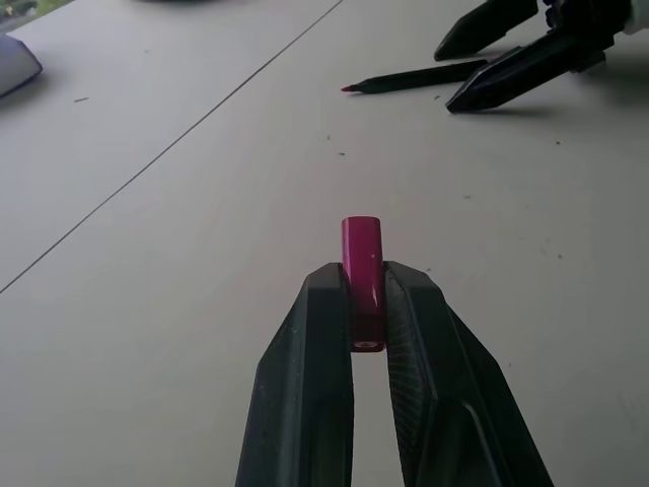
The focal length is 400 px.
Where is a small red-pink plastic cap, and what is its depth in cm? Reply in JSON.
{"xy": [363, 268], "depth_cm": 9.4}
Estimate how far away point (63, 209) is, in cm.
23.4
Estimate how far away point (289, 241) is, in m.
0.191
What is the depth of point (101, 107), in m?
0.303
